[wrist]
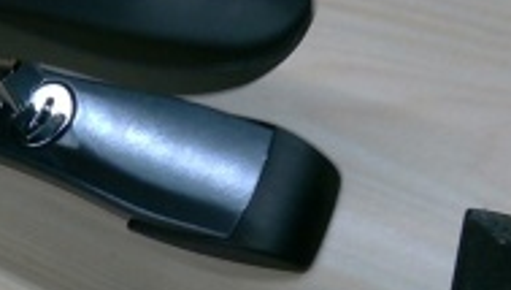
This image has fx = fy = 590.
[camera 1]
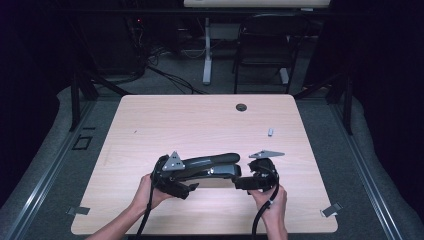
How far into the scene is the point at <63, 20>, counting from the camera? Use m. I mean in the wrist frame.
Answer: 0.129 m
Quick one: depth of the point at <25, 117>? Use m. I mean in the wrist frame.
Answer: 0.208 m
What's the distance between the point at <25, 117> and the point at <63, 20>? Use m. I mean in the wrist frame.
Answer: 0.091 m
